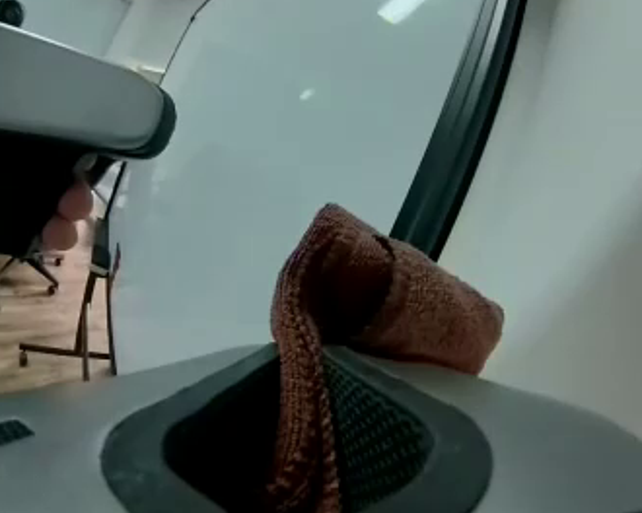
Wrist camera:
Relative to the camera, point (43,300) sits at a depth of 1.39 metres.
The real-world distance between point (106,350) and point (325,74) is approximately 1.86 metres.
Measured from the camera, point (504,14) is 0.10 metres away.
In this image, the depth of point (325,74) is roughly 0.19 metres.
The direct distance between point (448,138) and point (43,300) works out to 2.18 metres.
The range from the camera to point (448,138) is 0.11 metres.
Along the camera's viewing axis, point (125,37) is 2.29 metres out.
